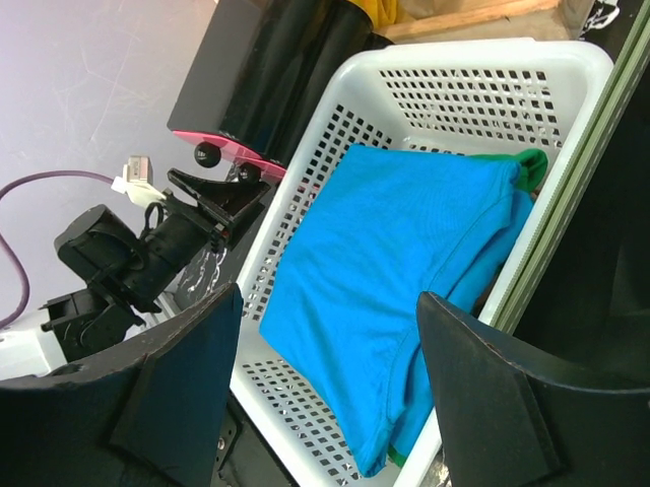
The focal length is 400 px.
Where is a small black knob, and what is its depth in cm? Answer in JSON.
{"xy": [206, 152], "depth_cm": 44.7}
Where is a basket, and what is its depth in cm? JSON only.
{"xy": [513, 95], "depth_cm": 30.1}
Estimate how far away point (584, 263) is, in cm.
27.9
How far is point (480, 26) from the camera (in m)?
0.370
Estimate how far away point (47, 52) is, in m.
0.577
